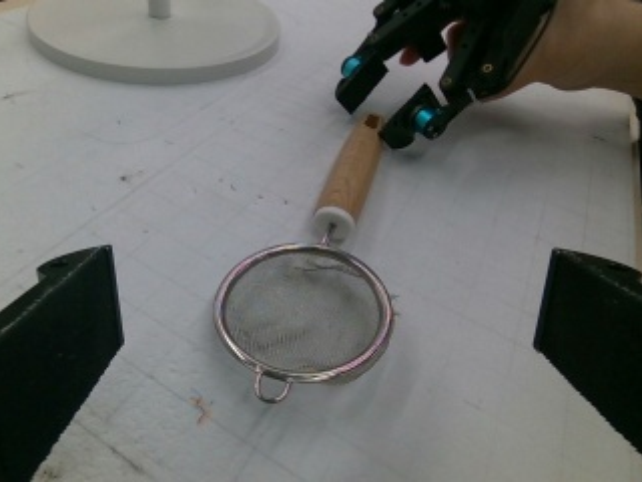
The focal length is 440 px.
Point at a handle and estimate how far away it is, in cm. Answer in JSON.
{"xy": [342, 199], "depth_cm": 21.7}
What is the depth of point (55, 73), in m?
0.31
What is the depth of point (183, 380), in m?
0.16
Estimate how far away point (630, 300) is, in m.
0.07
